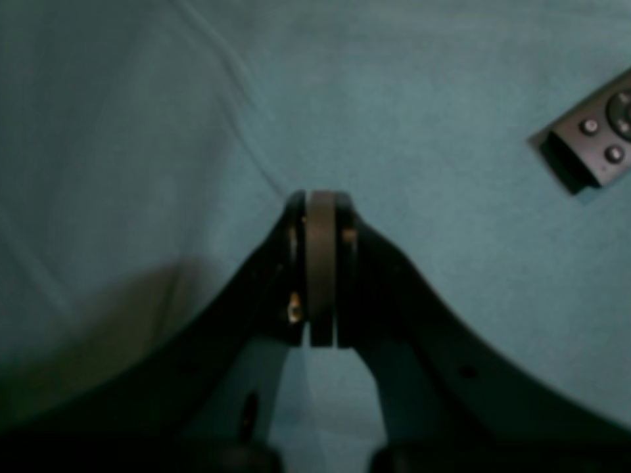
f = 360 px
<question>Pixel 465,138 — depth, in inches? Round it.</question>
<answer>I'd estimate 7 in.</answer>
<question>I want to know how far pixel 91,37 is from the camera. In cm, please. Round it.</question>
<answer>Estimated at 21 cm.</answer>
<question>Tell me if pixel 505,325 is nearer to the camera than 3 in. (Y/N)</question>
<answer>N</answer>
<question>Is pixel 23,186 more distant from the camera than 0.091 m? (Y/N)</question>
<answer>Y</answer>
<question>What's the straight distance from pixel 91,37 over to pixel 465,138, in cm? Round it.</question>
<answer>approx 22 cm</answer>
